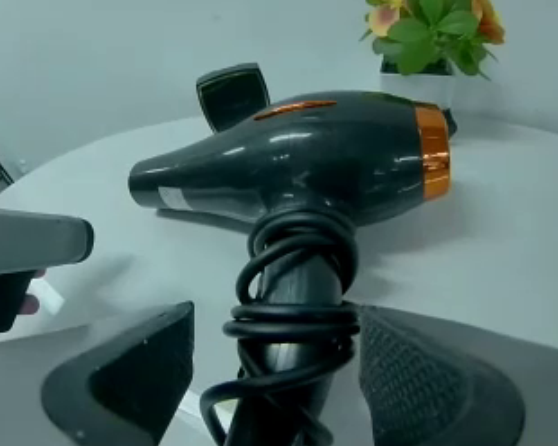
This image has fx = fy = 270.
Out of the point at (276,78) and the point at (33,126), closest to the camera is the point at (276,78).
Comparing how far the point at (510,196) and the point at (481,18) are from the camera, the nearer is the point at (481,18).
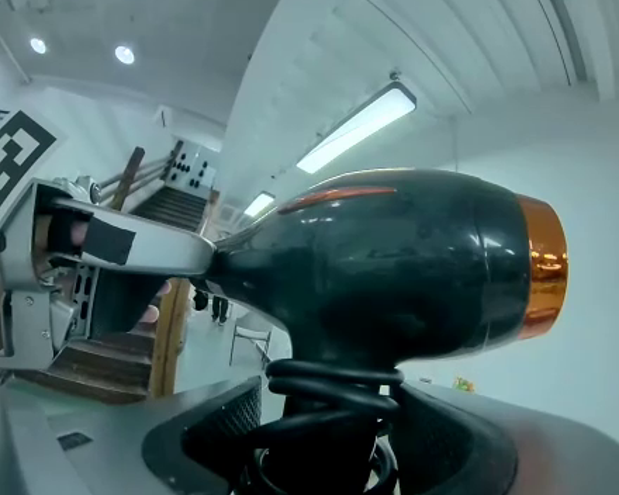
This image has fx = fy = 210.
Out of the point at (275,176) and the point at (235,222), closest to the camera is the point at (275,176).
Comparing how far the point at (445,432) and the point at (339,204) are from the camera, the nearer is the point at (445,432).
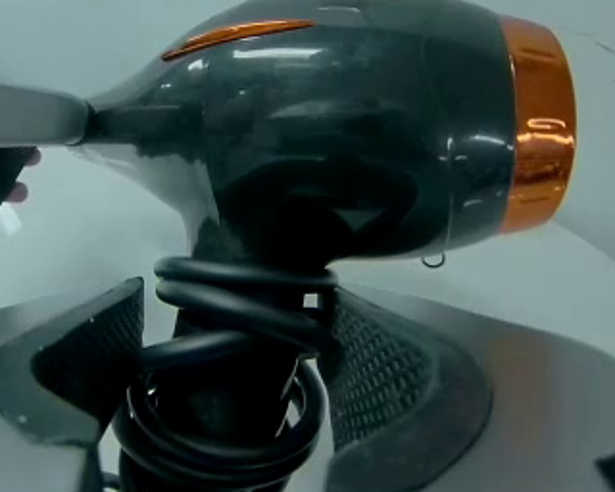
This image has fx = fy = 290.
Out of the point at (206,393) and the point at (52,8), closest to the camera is the point at (206,393).
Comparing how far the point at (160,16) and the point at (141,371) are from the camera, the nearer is the point at (141,371).
